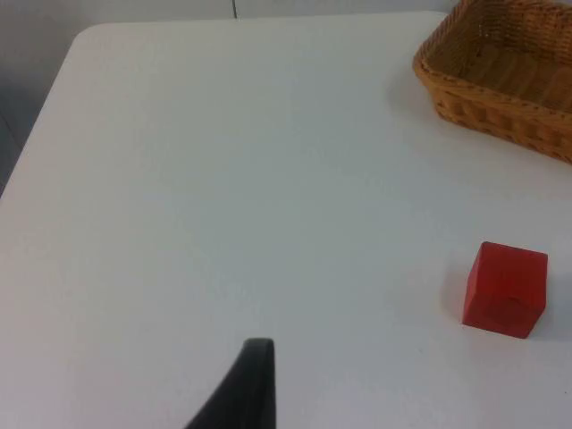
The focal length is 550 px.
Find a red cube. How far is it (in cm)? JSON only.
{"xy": [505, 299], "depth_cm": 39.7}
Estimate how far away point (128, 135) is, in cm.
60.6
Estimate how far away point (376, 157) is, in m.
0.56
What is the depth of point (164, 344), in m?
0.44
